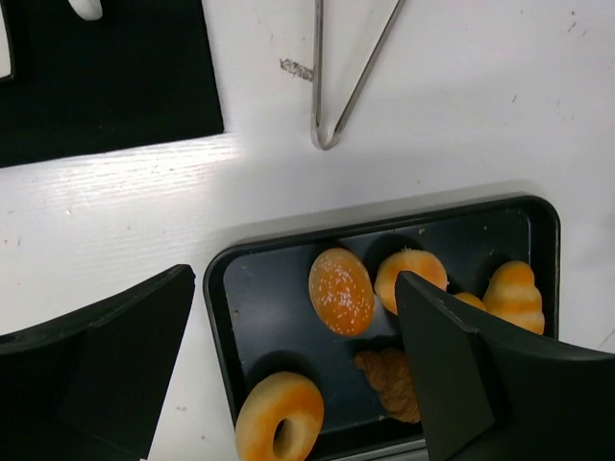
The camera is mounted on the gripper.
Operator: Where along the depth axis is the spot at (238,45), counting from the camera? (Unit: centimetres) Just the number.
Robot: 30.7
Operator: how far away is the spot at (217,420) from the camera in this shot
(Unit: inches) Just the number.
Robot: 14.8
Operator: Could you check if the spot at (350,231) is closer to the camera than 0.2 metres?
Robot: no
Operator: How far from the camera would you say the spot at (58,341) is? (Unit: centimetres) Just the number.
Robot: 7.6
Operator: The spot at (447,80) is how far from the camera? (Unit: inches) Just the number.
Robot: 13.3
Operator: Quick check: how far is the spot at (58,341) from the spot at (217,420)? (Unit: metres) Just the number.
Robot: 0.345
